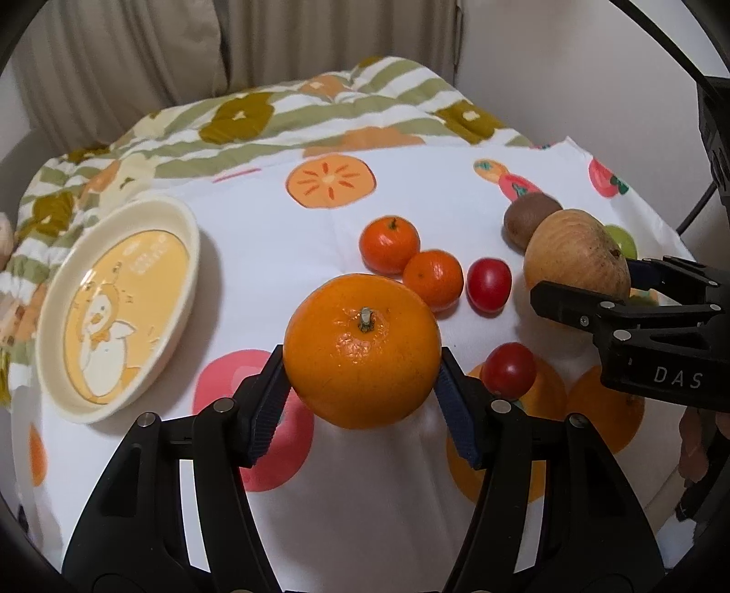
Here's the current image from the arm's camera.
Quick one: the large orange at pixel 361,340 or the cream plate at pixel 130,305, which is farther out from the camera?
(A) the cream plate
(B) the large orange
(A)
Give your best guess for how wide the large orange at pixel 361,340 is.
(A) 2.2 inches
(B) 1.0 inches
(A)
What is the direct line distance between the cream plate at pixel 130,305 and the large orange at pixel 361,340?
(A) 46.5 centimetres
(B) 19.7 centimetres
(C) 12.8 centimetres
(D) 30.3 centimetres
(B)
